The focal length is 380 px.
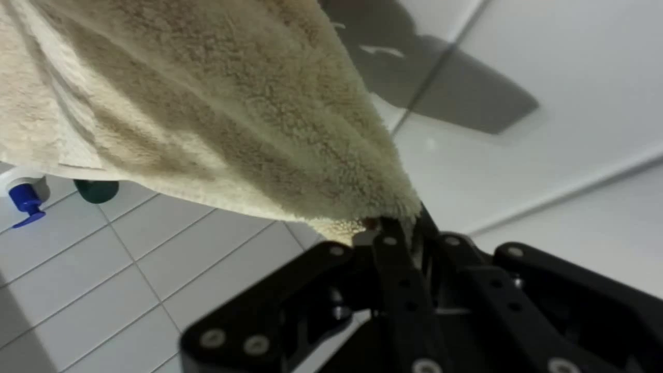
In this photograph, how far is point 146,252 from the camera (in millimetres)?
594

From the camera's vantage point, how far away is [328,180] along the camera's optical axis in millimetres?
152

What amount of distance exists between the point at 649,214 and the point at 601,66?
0.059 m

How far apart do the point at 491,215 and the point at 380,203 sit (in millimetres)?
96

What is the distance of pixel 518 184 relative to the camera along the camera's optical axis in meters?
0.180

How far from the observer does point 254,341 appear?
0.282 feet

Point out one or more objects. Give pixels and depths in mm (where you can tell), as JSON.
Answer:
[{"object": "tiled wall", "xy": [570, 130], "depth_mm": 142}, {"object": "towel", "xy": [248, 114]}]

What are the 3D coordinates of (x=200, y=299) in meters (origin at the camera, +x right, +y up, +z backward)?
(-0.203, -0.174, -0.587)

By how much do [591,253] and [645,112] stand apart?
77 millimetres

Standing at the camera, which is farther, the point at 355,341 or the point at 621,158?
the point at 621,158

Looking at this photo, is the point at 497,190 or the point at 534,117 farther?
the point at 497,190

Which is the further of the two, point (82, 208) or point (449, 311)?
point (82, 208)

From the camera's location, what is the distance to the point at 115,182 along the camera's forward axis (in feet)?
1.894

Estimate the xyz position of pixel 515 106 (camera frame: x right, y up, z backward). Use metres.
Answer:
(0.074, 0.032, -0.154)

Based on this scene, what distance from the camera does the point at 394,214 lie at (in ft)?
0.485

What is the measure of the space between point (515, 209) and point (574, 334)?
96 mm

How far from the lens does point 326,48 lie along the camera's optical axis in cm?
15.0

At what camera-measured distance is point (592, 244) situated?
0.547ft
